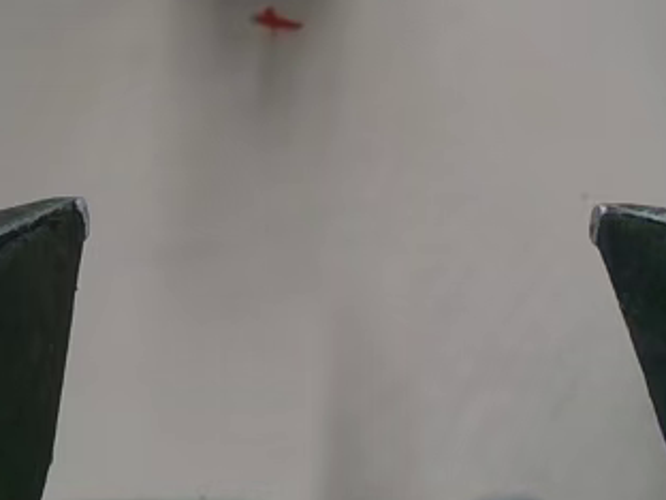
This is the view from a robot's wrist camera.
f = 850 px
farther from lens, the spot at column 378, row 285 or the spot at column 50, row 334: spot at column 378, row 285
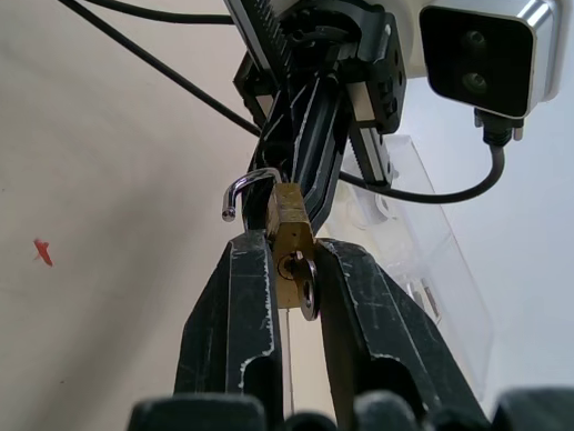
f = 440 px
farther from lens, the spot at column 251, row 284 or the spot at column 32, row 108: spot at column 32, row 108
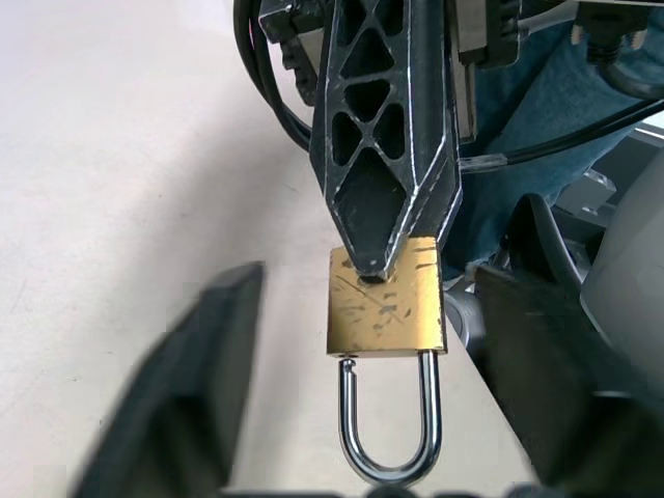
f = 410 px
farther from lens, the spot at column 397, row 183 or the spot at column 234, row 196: spot at column 234, row 196
